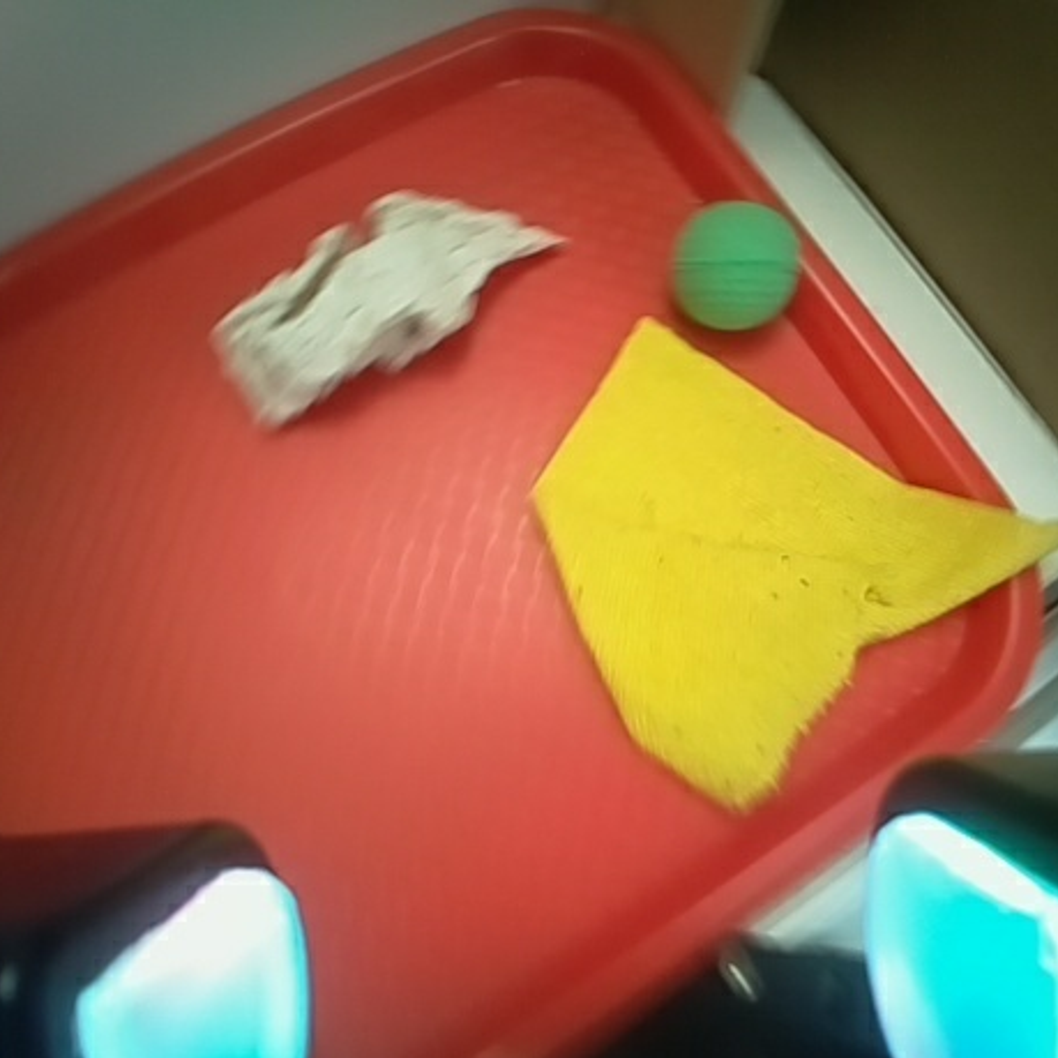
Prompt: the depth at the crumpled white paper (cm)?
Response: 25.1 centimeters

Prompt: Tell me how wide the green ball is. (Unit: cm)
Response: 4.2 centimeters

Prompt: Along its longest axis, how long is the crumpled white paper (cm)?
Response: 10.9 centimeters

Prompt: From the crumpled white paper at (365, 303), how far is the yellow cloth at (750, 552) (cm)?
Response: 15.2 centimeters

